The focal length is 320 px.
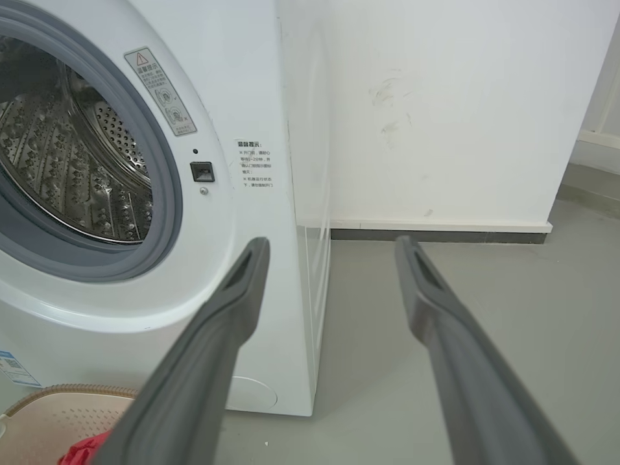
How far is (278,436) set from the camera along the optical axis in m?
0.571

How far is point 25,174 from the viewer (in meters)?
0.587

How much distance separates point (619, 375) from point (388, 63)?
85.2 centimetres

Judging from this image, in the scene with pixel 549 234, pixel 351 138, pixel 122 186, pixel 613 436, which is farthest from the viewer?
pixel 549 234

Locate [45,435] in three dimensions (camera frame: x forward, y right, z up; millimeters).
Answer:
(518, -426, -327)

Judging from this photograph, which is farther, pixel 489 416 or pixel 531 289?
pixel 531 289

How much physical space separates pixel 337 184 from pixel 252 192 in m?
0.671

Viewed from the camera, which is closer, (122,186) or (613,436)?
(613,436)

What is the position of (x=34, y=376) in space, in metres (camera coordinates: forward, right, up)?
(0.609, -0.516, -0.270)

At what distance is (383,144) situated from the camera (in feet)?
2.910

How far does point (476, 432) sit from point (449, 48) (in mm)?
880

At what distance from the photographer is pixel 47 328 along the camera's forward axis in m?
0.511

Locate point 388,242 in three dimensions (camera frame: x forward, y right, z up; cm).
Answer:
(104.8, 26.0, -3.1)

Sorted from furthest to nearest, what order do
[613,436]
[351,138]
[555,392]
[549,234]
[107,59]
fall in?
[549,234]
[351,138]
[555,392]
[613,436]
[107,59]

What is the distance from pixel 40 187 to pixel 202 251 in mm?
431

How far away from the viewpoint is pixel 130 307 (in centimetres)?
48.7

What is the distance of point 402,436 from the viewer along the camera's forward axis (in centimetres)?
54.9

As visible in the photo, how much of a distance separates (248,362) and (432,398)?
1.197 ft

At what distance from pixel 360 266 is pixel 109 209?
25.64 inches

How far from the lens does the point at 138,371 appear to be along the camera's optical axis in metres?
0.548

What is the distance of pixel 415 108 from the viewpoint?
820mm

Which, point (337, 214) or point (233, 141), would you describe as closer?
point (233, 141)

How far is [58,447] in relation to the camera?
1.755 ft
